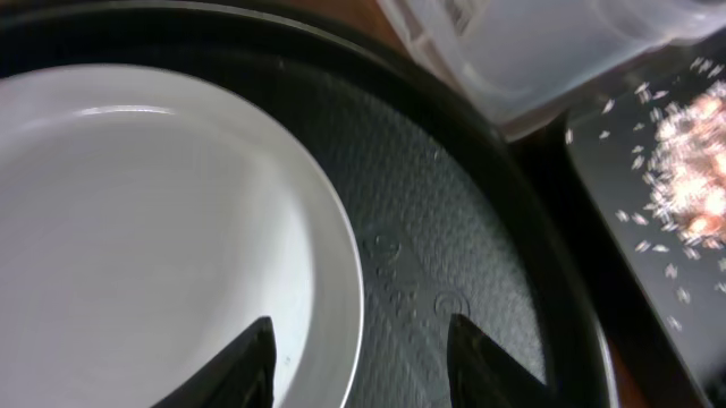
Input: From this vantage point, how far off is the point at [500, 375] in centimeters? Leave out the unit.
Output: 6.6
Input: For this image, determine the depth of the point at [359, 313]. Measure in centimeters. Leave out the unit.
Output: 15.4
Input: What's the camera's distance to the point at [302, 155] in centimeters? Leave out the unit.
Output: 16.5
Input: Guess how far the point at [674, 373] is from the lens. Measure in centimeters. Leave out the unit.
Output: 15.2
